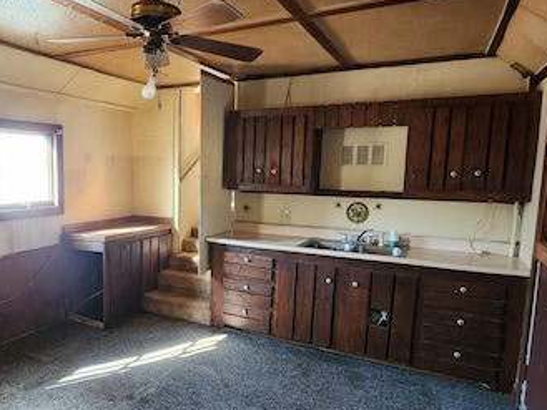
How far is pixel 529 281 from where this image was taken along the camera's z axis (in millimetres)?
3488

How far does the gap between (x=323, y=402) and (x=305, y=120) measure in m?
2.45

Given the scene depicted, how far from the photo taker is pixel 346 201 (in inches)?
178

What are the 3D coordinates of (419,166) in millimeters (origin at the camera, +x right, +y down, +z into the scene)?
(1142, -295, 4027)

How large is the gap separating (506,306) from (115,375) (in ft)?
9.55

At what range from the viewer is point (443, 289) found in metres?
3.66

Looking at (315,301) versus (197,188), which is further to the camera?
(197,188)

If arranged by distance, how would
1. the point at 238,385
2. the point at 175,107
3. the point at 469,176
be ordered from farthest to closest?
1. the point at 175,107
2. the point at 469,176
3. the point at 238,385

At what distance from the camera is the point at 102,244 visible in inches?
161

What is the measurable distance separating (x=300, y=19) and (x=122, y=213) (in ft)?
10.8

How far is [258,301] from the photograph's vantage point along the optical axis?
13.8ft

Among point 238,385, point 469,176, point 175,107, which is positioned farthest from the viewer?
point 175,107

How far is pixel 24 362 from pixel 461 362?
3.43 meters

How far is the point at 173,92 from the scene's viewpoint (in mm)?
5085

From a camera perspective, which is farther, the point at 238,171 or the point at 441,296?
the point at 238,171

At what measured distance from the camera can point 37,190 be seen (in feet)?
13.1

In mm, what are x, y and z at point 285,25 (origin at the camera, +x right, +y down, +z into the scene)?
(34, -1136, 2994)

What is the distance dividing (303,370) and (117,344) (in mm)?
1646

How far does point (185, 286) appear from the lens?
477 centimetres

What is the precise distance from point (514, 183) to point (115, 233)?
3.46 m

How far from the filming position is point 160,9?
84.1 inches

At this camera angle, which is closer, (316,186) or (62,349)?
(62,349)

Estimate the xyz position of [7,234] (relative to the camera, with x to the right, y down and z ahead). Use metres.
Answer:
(-2.42, 0.27, 3.62)
